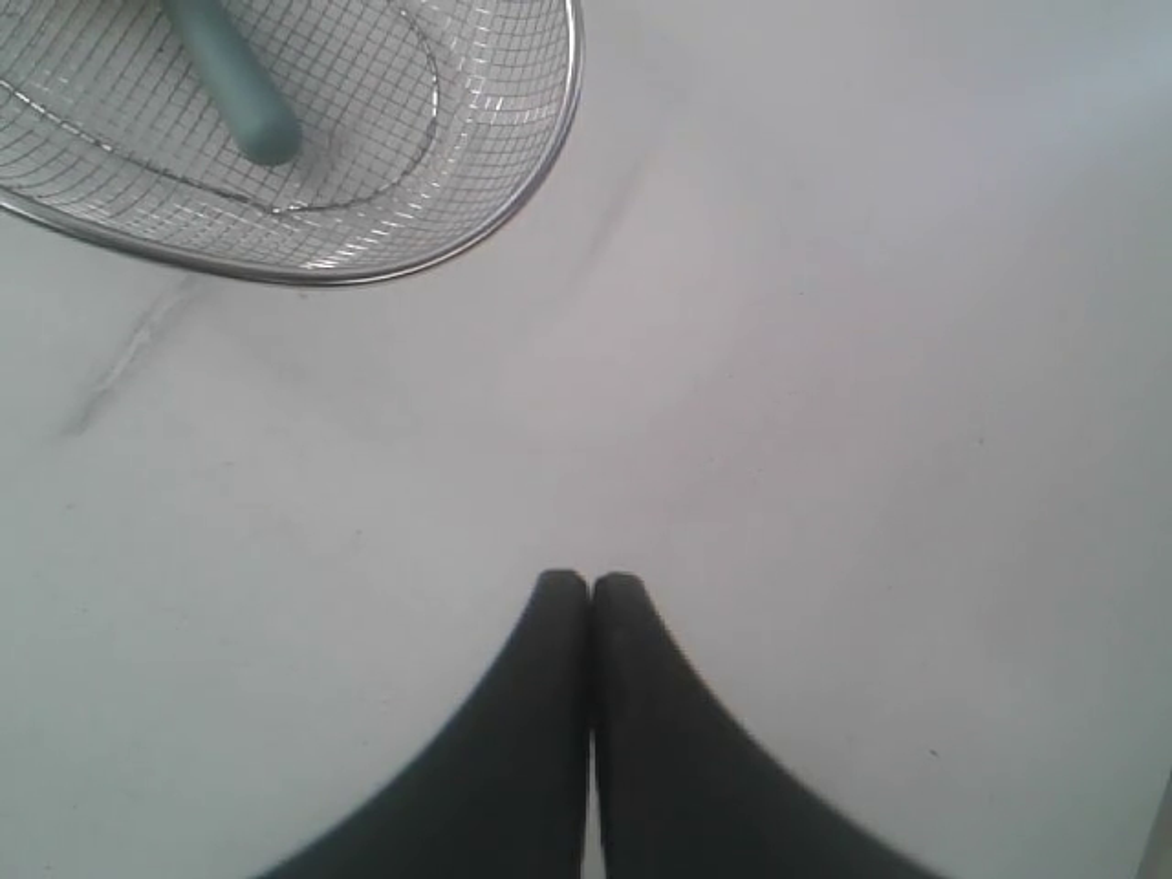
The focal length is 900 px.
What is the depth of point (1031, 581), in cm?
43.7
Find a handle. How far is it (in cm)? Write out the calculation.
Position in the image: (259, 118)
Edges: (208, 90), (257, 62)
Span in pixels = sqrt((257 - 208)^2 + (90 - 62)^2) = 56 px
True span ≈ 2.2 cm
Depth = focal length * true span / span in pixels = 900 * 2.2 / 56 = 35.4 cm
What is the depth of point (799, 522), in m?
0.408
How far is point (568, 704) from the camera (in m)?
0.085
